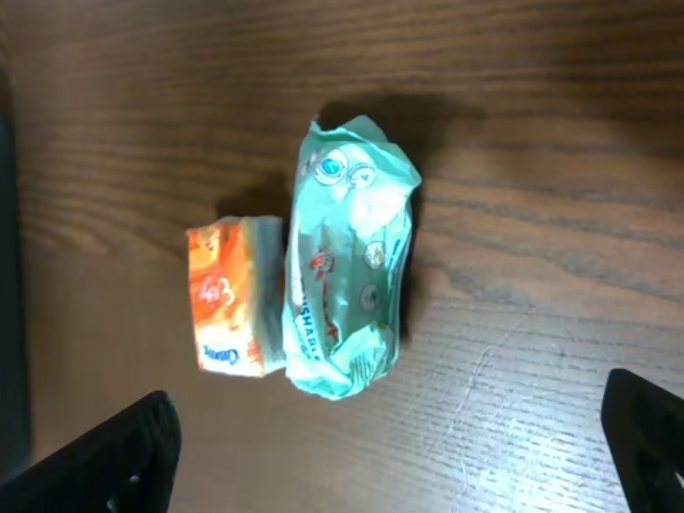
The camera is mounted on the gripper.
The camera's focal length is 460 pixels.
(1) Along the approach axis, how far is the orange packet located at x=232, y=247 ahead of the jaws? Answer in a sentence.
Solution: I'd say 121 mm.
(2) Relative to the TCP, is the orange packet off to the right?
Solution: no
(3) How far ahead along the tool axis is the teal wrapper from the TCP? Tell me briefly.
Solution: Estimated 97 mm.
(4) Gripper-to-teal wrapper alignment offset, please. Tell me briefly.
Solution: 11 mm left and 3 mm up, roughly.
